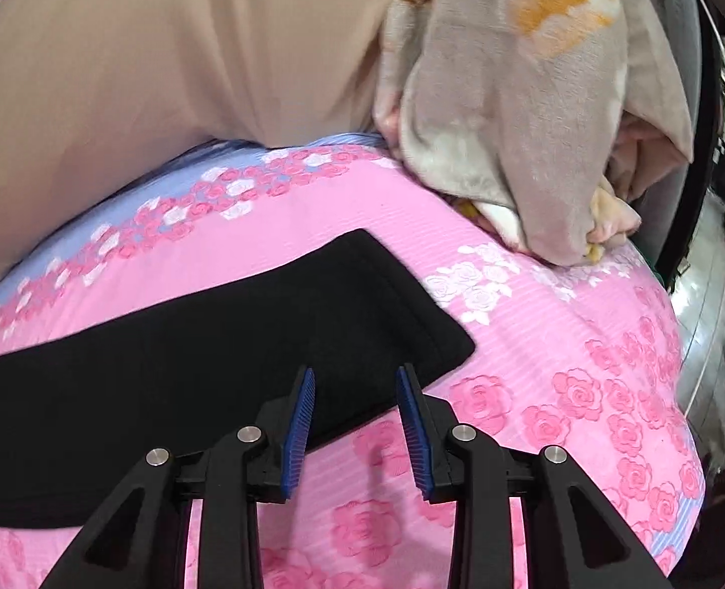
Operator: Need depth of the surface at [407, 34] from the camera. In cm, please. No need to be exact. Don't use digits.
Robot: Twenty-eight centimetres.
Operator: Taking depth into account, what's the distance between the surface at [470, 276] and the surface at [407, 34], in cm? No need to be exact. Don't use digits.
Robot: Thirty-one centimetres.
Operator: how much farther is the surface at [470, 276] compared to the surface at [443, 377]
In cm, please. No need to be exact. Don't use digits.
Robot: Six centimetres.
Operator: Of the surface at [566, 89] and the surface at [249, 196], which has the smaller depth?
Robot: The surface at [566, 89].
Operator: Distance of the surface at [499, 52] from the lens, in cm? No need to be exact. Don't use digits.
Robot: Twenty-two centimetres.
Operator: From this vantage point, how far off is the surface at [236, 109], in cm? No need to be exact. Don't use digits.
Robot: Thirty-five centimetres.
Operator: Determine the distance from the surface at [443, 377] to the surface at [249, 196]. In cm, please. No need to be exact. Don't use digits.
Robot: Twenty-eight centimetres.
